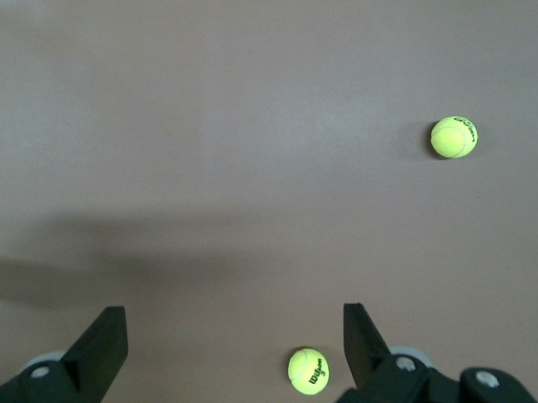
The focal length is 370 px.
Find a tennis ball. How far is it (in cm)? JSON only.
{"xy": [307, 370], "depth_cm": 59.6}
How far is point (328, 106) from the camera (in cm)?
62.4
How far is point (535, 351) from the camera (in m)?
0.640
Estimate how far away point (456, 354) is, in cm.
64.4
